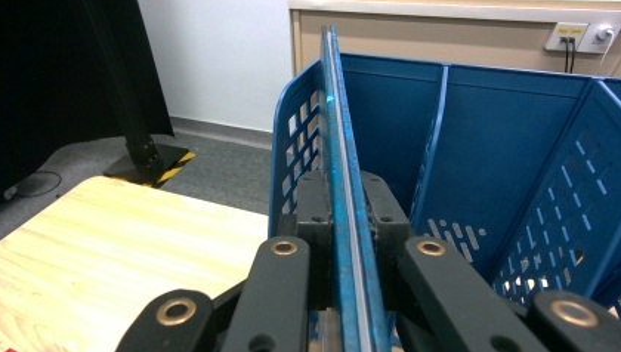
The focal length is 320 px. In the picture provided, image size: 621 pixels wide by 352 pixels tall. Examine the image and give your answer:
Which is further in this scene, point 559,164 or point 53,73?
point 53,73

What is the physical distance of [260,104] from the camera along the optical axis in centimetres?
160.2

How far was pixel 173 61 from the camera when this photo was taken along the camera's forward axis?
1.605 m

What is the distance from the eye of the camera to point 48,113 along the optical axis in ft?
4.626

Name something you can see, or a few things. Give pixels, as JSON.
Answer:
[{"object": "thin book", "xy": [337, 132]}]

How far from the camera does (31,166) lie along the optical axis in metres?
1.424

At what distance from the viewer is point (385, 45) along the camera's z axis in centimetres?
125.5

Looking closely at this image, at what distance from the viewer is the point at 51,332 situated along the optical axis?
0.351 meters

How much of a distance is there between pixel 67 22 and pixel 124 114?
38.9 cm

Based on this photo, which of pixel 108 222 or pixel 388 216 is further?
pixel 108 222

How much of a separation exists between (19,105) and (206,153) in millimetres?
769

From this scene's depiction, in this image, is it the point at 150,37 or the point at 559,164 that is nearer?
the point at 559,164

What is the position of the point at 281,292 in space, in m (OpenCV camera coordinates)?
(-0.005, 0.021, 0.057)

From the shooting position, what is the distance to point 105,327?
0.354 m

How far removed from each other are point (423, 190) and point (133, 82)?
5.015 feet

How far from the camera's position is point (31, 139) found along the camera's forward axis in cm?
138.8

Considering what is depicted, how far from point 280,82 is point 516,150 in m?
1.360

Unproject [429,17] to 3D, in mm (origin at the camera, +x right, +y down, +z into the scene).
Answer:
(426, -570, 1143)
